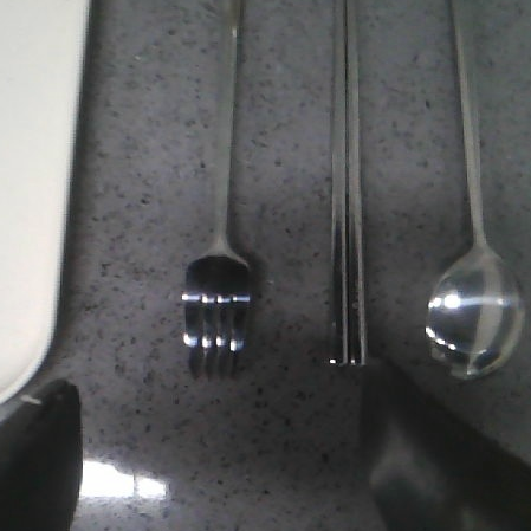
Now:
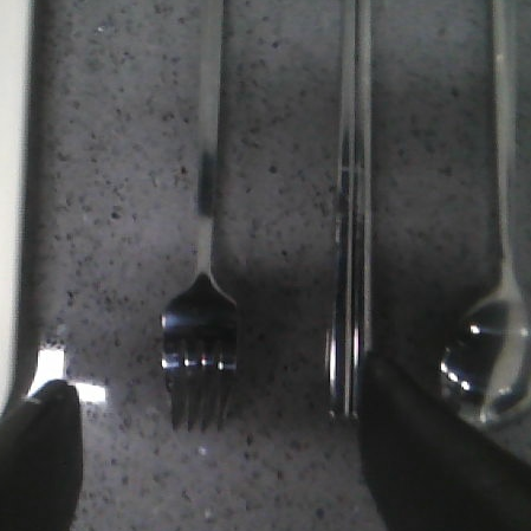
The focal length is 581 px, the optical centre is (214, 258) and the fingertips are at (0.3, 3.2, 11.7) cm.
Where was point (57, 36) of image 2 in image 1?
[102, 62]
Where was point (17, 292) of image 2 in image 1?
[60, 263]
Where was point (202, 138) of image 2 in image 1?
[218, 139]
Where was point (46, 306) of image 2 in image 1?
[83, 276]
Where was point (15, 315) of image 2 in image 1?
[58, 282]
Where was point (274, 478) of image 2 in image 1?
[283, 425]
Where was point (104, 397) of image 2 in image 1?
[130, 354]
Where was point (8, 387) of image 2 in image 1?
[47, 344]
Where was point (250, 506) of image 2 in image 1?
[261, 451]
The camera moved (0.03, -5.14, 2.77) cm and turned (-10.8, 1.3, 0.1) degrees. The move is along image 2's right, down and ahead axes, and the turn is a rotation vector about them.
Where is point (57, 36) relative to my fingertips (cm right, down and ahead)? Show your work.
Same point in image 1: (102, 62)
Lens distortion: small
With the camera's turn undone = (102, 62) rotated by (10.8, -1.3, -0.1) degrees = (77, -71)
Parallax in y = -71 - 36 = -107 px
Pixels from centre = -71 - 258 = -329 px
Depth = (focal length * move down - pixels from centre * move ahead) / parallax = (581 * (-5.14) - (-329) * 2.77) / (-107) = (-2986.34 - (-911.33)) / (-107) = -2075.01 / (-107) = 19.4 cm
Right of the camera = (x - centre x) * depth / focal length = (57 - 214) * 19.4 / 581 = -5.2 cm
Down from the camera = (y - centre y) * depth / focal length = (36 - 258) * 19.4 / 581 = -7.4 cm
Offset = (right, down, depth) - fingertips = (-5.2, -7.4, 19.4) - (0.3, 3.2, 11.7) = (-5.5, -10.6, 7.7) cm
Between the fingers? no
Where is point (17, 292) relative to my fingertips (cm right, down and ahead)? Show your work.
Same point in image 1: (60, 263)
Lens distortion: small
With the camera's turn undone = (60, 263) rotated by (10.8, -1.3, -0.1) degrees = (43, 152)
Parallax in y = 152 - 292 = -140 px
Pixels from centre = 152 - 258 = -106 px
Depth = (focal length * move down - pixels from centre * move ahead) / parallax = (581 * (-5.14) - (-106) * 2.77) / (-140) = (-2986.34 - (-293.62)) / (-140) = -2692.72 / (-140) = 19.2 cm
Right of the camera = (x - centre x) * depth / focal length = (17 - 214) * 19.2 / 581 = -6.5 cm
Down from the camera = (y - centre y) * depth / focal length = (292 - 258) * 19.2 / 581 = 1.1 cm
Offset = (right, down, depth) - fingertips = (-6.5, 1.1, 19.2) - (0.3, 3.2, 11.7) = (-6.8, -2.1, 7.5) cm
Between the fingers? no
